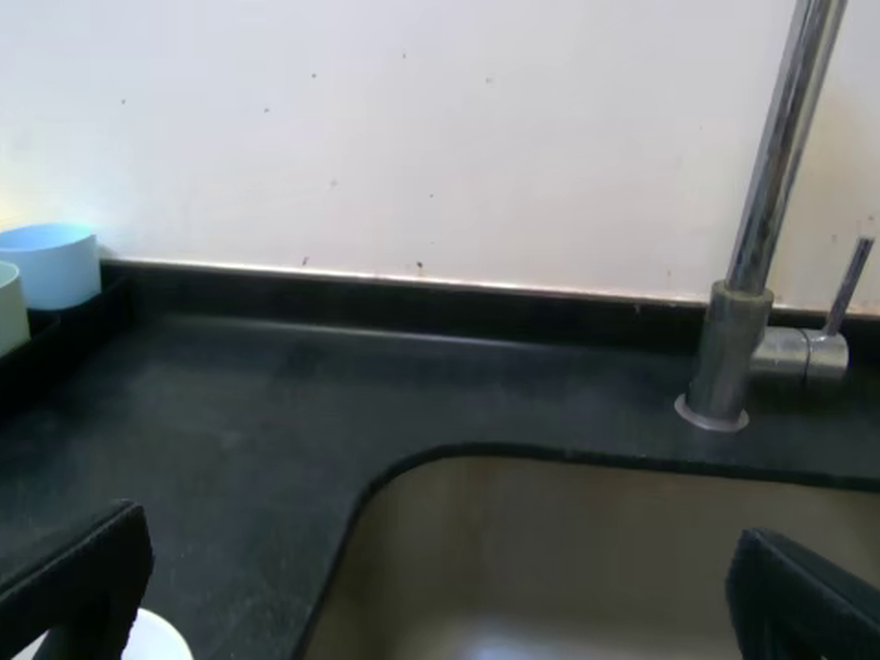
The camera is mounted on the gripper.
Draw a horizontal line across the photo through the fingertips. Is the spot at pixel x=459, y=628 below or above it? below
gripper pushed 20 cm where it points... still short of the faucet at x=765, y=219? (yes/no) yes
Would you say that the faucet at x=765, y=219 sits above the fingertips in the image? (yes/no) yes
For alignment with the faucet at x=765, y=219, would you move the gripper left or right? right
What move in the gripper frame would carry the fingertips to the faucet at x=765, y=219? 18.1 cm right / 2.6 cm down / 26.5 cm forward
